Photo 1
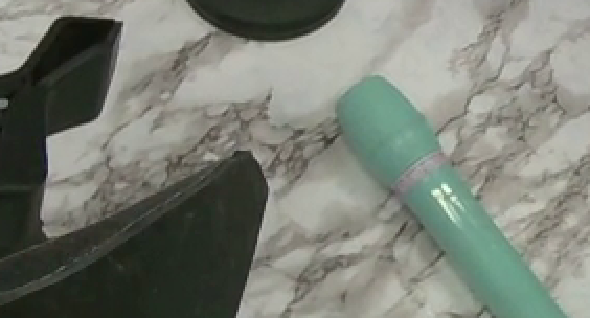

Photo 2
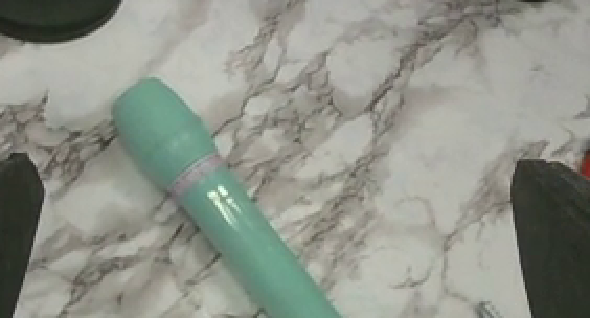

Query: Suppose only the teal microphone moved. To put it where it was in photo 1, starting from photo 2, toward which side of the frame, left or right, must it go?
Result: right
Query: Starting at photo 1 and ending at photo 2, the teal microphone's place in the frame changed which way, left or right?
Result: left
